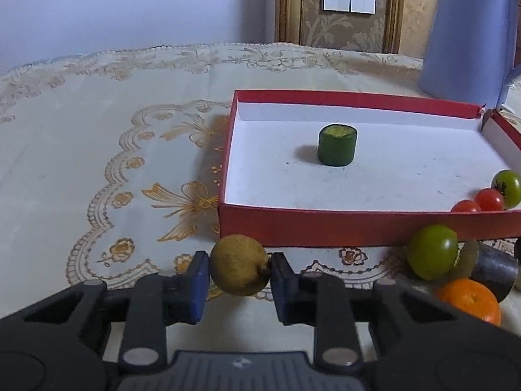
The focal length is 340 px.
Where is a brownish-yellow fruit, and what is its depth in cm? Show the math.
Location: (239, 270)
Opposite edges: (238, 234), (240, 296)
Size in the image = √((240 - 238)² + (296 - 234)²) = 62 px
Actual size ≈ 2.7 cm
Distance = focal length · actual size / size in the image = 340 · 2.7 / 62 = 14.8 cm
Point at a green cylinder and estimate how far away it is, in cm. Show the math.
Location: (337, 144)
Opposite edges: (334, 166), (339, 123)
Size in the image = √((339 - 334)² + (166 - 123)²) = 43 px
Actual size ≈ 3.8 cm
Distance = focal length · actual size / size in the image = 340 · 3.8 / 43 = 30.0 cm
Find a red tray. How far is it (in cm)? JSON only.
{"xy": [388, 228], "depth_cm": 20.1}
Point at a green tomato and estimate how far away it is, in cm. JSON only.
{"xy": [508, 186], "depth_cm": 22.2}
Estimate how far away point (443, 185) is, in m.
0.268
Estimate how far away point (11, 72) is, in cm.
60.1
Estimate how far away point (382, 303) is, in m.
0.082
